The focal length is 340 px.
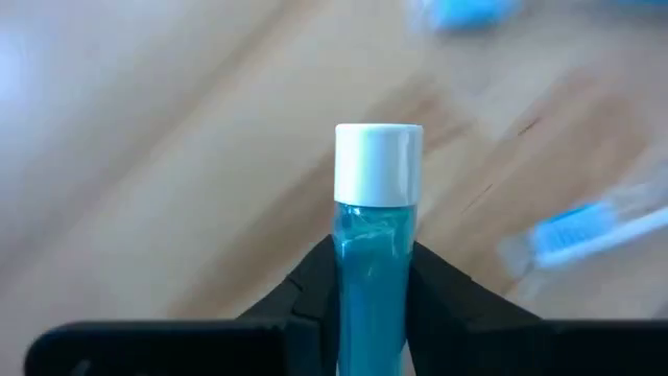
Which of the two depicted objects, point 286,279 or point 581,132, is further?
point 581,132

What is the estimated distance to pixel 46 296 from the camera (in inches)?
5.00

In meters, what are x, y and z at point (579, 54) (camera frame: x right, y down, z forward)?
(0.112, -0.063, 0.153)

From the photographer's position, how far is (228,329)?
3.5 centimetres

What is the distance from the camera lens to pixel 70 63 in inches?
5.36

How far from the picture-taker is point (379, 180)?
8.0 cm

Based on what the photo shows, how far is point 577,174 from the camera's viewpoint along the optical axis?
14.7 cm

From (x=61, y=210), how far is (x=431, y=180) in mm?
149

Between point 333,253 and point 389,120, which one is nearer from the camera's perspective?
point 333,253

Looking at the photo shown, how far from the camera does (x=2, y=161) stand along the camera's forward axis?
0.130m

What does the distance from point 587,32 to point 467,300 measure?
0.159m

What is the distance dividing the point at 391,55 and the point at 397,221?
94 millimetres

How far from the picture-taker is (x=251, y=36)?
14.4 cm

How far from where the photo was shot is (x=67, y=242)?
0.129 m

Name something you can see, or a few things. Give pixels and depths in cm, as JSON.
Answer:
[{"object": "small blue tube", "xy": [373, 282], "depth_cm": 8.1}]

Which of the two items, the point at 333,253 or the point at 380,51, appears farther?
the point at 380,51

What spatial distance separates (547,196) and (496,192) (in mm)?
23

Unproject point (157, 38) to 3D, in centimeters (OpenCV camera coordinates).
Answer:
(-7.5, -6.4, 14.0)
